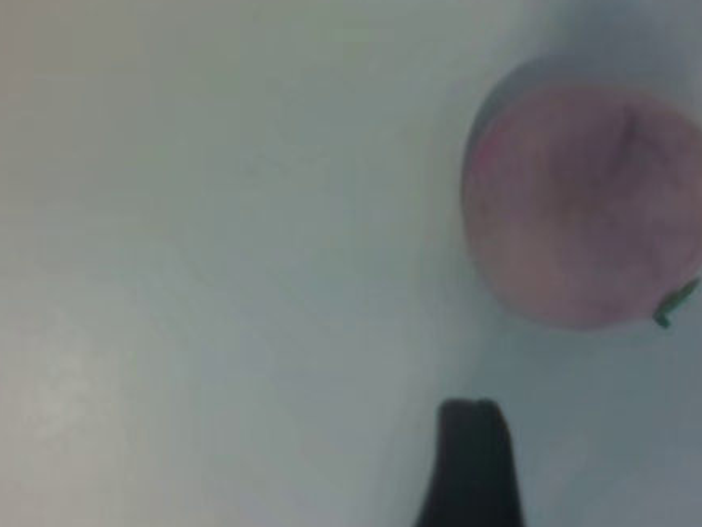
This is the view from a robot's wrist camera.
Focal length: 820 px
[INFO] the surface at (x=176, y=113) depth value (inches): 10.7
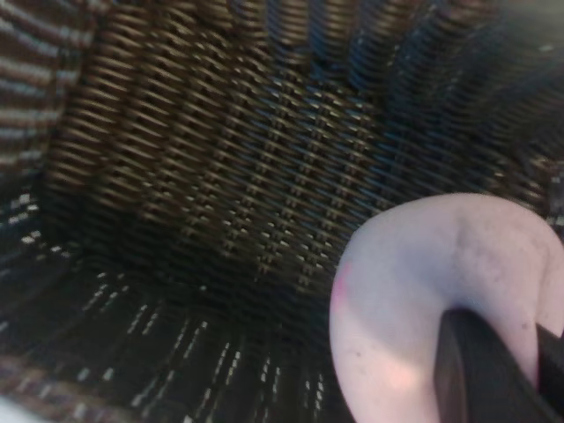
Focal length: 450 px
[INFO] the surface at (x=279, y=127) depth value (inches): 11.3
